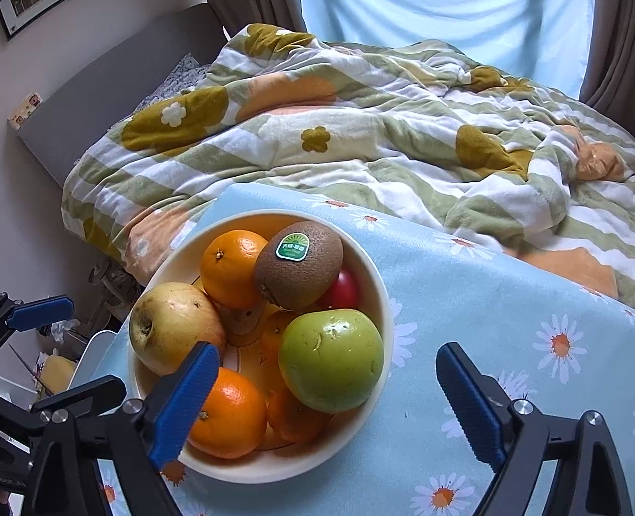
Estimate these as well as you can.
### Tell me how far it is between the daisy cloth at pixel (489, 276) and the surface at (138, 426). Reply in plain English.
The vector from the daisy cloth at pixel (489, 276) to the surface at (138, 426) has a length of 23.7 cm.

### what depth is the surface at (254, 288) at
Reply in plain English.
The depth at the surface at (254, 288) is 19.1 cm.

### If I'm looking through this camera, how far away is the bowl at pixel (378, 285)? Reply in plain English.
In camera coordinates, the bowl at pixel (378, 285) has a depth of 17.7 cm.

### Assess if the daisy cloth at pixel (489, 276) is at a larger distance from the camera than the green apple at pixel (331, 359). Answer yes or no.
yes

### Straight-line distance, the surface at (110, 296) to the bowl at pixel (378, 285)? Reply in plain English.
Taking depth into account, the surface at (110, 296) and the bowl at pixel (378, 285) are 126.5 cm apart.

### Give the depth of the surface at (79, 200) relative to the camera. Reply in plain English.
The camera sees the surface at (79, 200) at a depth of 66.2 cm.

### Determine whether the surface at (327, 144) or the surface at (158, 477) is closer to the camera. Reply in plain English.
In the comparison between the surface at (327, 144) and the surface at (158, 477), the closer to the camera is the surface at (158, 477).

### Which is at a greater distance from the camera, the surface at (138, 426) or the surface at (96, 206)? Reply in plain English.
Of the surface at (138, 426) and the surface at (96, 206), the more remote from the camera is the surface at (96, 206).

